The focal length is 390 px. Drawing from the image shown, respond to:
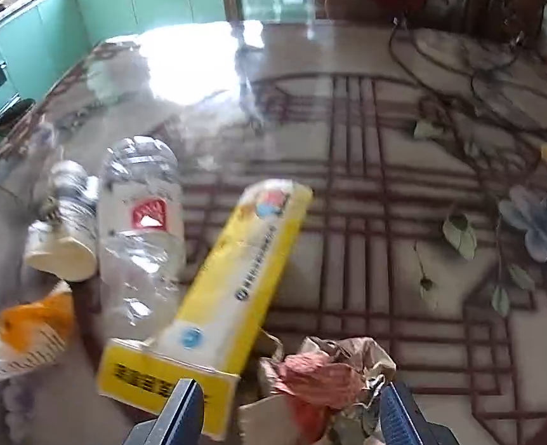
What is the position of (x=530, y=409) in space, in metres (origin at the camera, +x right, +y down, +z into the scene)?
(0.151, 0.103, 0.173)

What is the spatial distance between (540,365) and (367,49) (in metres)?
0.441

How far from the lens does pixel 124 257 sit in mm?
218

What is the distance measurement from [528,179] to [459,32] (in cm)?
89.0

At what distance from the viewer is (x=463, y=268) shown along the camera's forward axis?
0.800 ft

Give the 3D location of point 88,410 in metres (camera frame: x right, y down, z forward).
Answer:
(-0.113, 0.108, 0.196)

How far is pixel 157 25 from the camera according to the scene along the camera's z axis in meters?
2.394

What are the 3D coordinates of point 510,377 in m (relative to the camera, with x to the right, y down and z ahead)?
(0.142, 0.087, 0.189)

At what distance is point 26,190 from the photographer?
13.84 inches

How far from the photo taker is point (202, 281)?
0.194m

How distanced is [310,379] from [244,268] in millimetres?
72

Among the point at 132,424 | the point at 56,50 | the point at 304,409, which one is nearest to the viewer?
the point at 304,409

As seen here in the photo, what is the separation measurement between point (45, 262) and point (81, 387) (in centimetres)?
9.8

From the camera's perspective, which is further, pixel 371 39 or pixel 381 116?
pixel 371 39

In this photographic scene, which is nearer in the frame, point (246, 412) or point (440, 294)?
point (246, 412)

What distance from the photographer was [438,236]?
0.264m

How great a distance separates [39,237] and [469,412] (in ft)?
1.025

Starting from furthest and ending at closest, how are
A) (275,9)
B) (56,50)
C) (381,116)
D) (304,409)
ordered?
1. (56,50)
2. (275,9)
3. (381,116)
4. (304,409)

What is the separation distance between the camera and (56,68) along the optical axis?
2.164 m

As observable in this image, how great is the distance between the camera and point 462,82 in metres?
0.424

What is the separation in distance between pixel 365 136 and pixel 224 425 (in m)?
0.279

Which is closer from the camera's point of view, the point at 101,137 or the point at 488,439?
the point at 488,439

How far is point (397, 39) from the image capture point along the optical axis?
1.703ft
